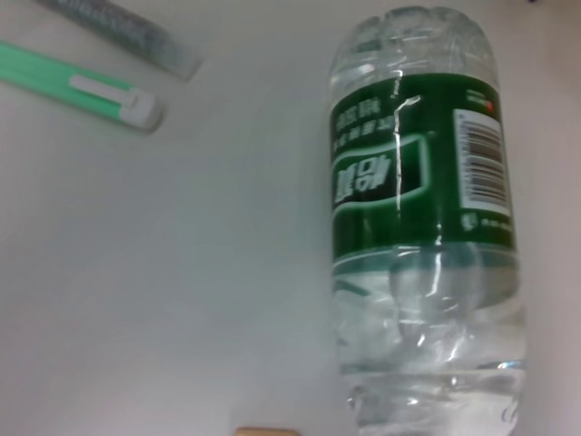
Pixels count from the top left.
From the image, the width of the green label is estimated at 0.054 metres.
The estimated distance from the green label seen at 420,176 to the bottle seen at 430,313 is 0.040 metres.
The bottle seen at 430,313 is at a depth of 0.156 metres.
